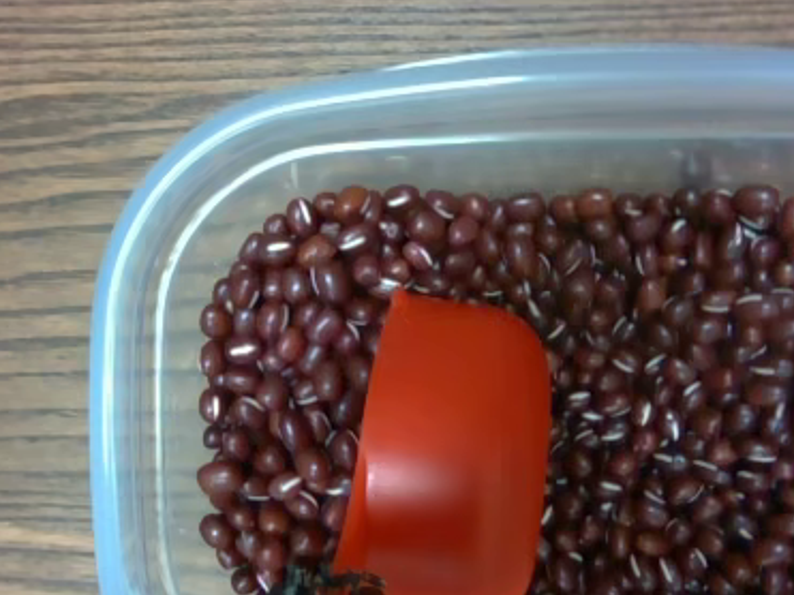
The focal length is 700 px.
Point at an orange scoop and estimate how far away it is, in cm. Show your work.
Position in the image: (448, 495)
Edge pixels: (361, 449), (541, 485)
Apparent size = sqrt((541 - 361)^2 + (485 - 449)^2) = 184 px
Actual size: about 3.4 cm
Depth = focal length * actual size / apparent size = 700 * 3.4 / 184 = 12.9 cm
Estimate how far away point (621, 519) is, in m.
0.151
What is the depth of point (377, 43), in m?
0.176
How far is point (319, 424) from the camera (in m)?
0.144
